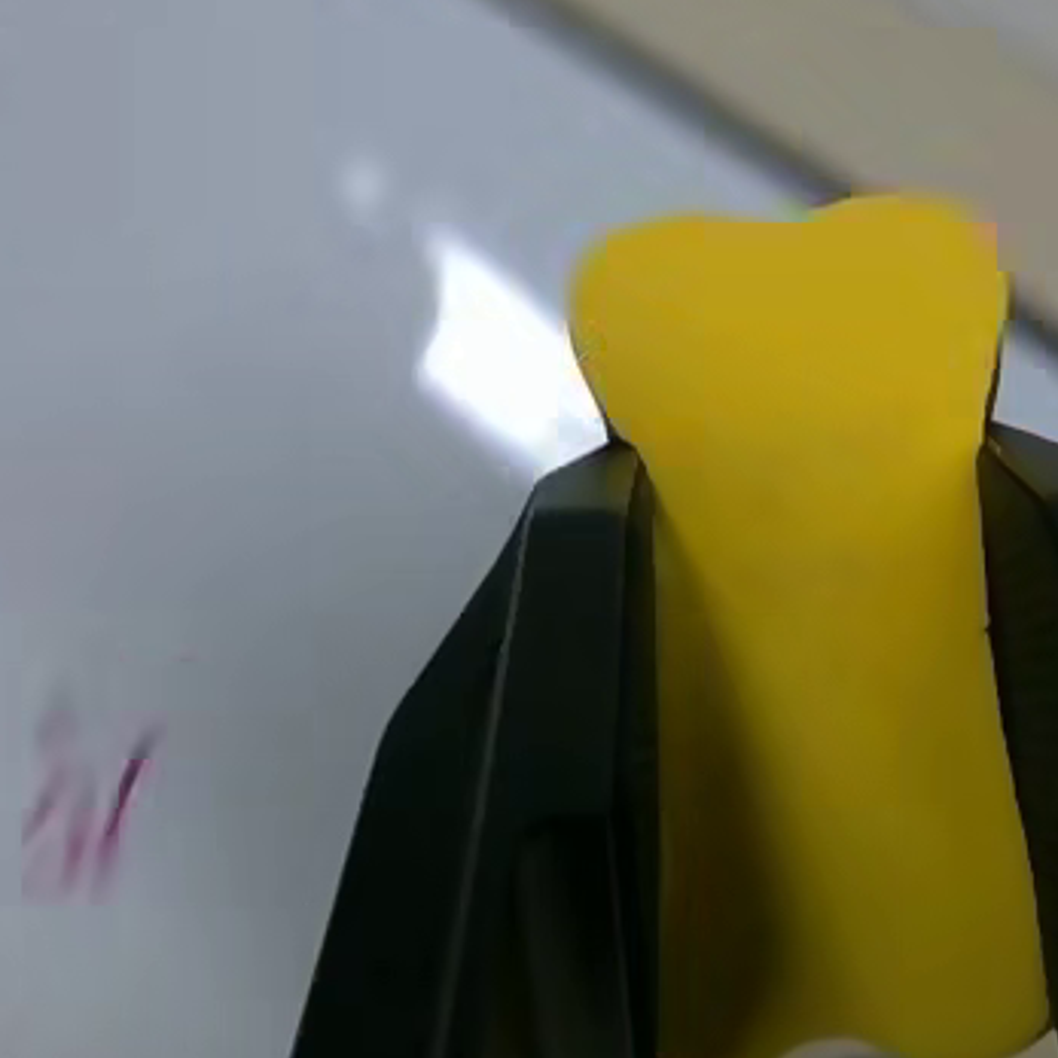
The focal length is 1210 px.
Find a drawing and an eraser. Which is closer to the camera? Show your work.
Drawing: at (89, 797), depth ≈ 18.2 cm
Eraser: at (812, 614), depth ≈ 8.9 cm
Compare the depths: 8.9 < 18.2
Closer to the camera: eraser
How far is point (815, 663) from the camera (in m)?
0.088
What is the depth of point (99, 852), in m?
0.180
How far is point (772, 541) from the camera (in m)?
0.091
